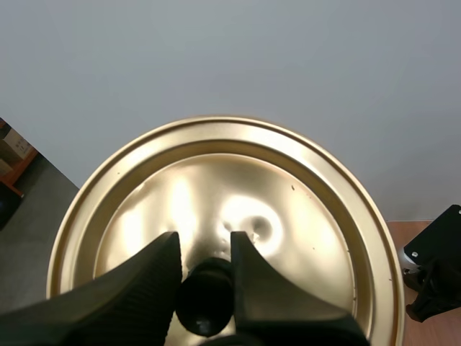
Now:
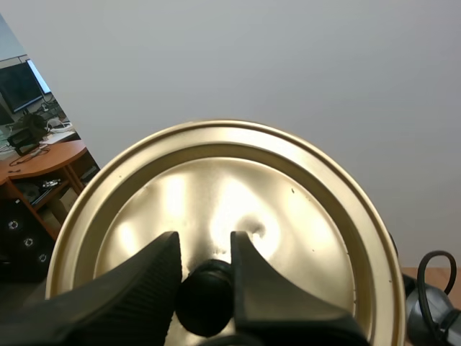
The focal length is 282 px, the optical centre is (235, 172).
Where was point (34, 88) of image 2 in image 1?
out of view
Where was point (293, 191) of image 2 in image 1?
moved
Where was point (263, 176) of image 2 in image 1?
moved
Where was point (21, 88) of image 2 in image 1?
out of view
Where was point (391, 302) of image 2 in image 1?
moved
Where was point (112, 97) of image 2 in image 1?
out of view
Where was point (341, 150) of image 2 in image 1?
[335, 97]
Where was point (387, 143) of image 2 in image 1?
[399, 87]
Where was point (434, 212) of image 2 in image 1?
[437, 170]
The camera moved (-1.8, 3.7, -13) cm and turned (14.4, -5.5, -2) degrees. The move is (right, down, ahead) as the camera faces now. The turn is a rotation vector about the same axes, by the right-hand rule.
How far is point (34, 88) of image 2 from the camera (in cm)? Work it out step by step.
Match in image 1: out of view, so can't triangulate
Estimated depth ~ 291.8 cm
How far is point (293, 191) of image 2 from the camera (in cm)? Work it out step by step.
Match in image 1: it moved, so can't triangulate
Estimated depth ~ 14.5 cm
